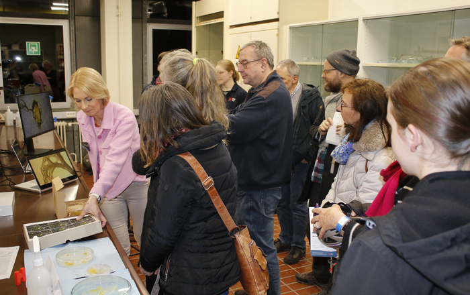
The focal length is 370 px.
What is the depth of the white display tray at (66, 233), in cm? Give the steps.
Edge pixels: (24, 237), (101, 225)
Real size: about 34.2 cm
Size in pixels = sqrt((101 - 24)^2 + (237 - 225)^2) = 78 px
Depth = focal length * real size / size in pixels = 370 * 34.2 / 78 = 162.2 cm
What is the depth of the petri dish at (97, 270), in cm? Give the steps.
Edge pixels: (86, 271), (111, 268)
Real size: about 9.2 cm
Size in pixels = sqrt((111 - 86)^2 + (271 - 268)^2) = 25 px
Depth = focal length * real size / size in pixels = 370 * 9.2 / 25 = 136.2 cm
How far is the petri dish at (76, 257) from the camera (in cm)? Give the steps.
Edge pixels: (55, 257), (93, 255)
Real size: about 15.2 cm
Size in pixels = sqrt((93 - 55)^2 + (257 - 255)^2) = 38 px
Depth = focal length * real size / size in pixels = 370 * 15.2 / 38 = 148.0 cm
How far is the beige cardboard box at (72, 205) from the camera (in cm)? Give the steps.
Edge pixels: (57, 176), (57, 219)
Real size: about 21.4 cm
Size in pixels = 219 - 176 = 43 px
Depth = focal length * real size / size in pixels = 370 * 21.4 / 43 = 184.1 cm
